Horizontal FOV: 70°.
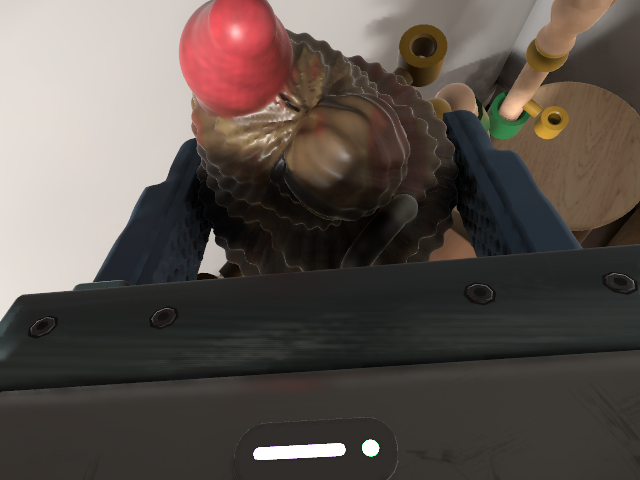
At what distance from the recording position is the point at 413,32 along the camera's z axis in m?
0.146

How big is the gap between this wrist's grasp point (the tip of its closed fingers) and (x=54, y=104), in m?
0.150

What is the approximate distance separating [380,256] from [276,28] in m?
0.064

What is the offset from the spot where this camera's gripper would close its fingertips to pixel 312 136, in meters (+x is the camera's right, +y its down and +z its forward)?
(-0.004, 0.010, -0.067)

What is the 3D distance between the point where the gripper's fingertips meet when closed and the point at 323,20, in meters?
0.248

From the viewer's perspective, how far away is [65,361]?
70 millimetres

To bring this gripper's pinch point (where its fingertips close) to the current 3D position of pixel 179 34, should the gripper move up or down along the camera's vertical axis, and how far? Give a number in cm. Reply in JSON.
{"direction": "up", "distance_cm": 8.3}

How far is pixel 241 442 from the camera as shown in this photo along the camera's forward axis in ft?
0.182

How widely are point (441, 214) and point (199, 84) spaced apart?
7.1 centimetres

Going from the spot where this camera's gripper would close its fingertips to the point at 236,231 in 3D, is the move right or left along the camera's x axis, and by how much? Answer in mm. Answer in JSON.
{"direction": "left", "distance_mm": 26}

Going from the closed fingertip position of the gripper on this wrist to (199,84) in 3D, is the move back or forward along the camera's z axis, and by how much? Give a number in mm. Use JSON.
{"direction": "back", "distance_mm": 66}

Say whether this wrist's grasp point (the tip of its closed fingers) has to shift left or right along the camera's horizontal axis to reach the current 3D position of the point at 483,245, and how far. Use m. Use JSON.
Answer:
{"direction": "right", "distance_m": 0.039}

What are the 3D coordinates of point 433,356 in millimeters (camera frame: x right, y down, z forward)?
(16, 16, 64)

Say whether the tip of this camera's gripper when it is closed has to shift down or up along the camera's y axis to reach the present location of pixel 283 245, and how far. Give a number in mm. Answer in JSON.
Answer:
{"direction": "down", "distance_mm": 33}

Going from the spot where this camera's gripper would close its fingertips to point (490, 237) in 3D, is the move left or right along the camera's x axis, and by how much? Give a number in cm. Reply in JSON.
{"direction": "right", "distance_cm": 3.8}

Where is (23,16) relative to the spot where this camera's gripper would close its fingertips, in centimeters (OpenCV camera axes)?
(-12.2, -5.9, 2.4)

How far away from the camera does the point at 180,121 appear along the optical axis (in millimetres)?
309

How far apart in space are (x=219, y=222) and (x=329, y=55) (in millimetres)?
55

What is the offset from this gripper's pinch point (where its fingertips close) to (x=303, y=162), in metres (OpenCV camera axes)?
(-0.006, 0.015, -0.065)

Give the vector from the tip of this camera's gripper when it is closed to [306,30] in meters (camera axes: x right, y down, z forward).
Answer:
(-0.013, -0.130, 0.193)
